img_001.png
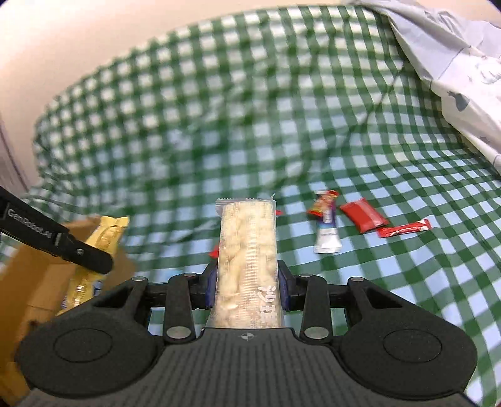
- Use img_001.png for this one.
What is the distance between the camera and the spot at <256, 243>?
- about 14 centimetres
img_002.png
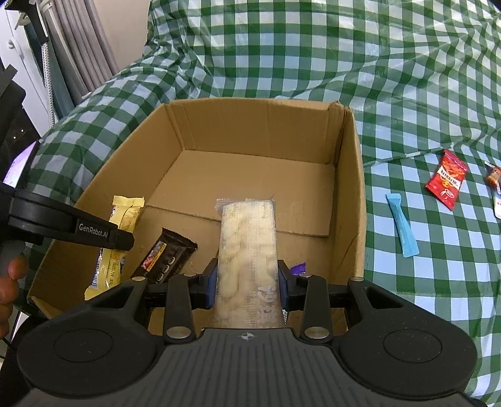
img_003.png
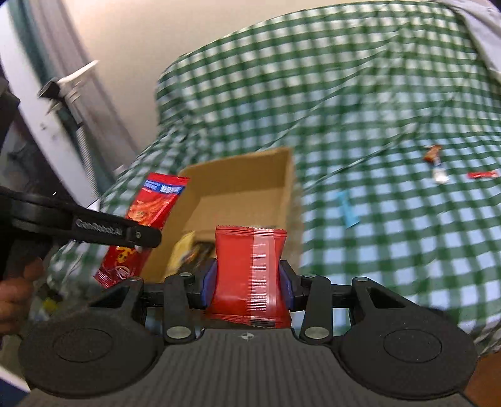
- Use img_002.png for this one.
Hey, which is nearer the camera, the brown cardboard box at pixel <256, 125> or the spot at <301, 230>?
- the spot at <301, 230>
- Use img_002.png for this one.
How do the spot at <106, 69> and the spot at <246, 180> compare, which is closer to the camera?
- the spot at <246, 180>
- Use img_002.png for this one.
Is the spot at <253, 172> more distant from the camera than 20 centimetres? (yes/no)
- yes
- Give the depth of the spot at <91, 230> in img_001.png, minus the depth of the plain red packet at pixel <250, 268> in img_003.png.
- 21 centimetres
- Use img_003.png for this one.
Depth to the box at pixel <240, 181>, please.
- about 56 centimetres
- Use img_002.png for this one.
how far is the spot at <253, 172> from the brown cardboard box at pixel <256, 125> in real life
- about 7 centimetres
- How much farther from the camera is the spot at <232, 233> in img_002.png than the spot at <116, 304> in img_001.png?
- 7 centimetres
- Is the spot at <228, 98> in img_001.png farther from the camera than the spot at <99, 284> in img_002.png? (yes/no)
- yes
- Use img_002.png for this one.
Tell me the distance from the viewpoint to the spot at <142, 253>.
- about 28 centimetres
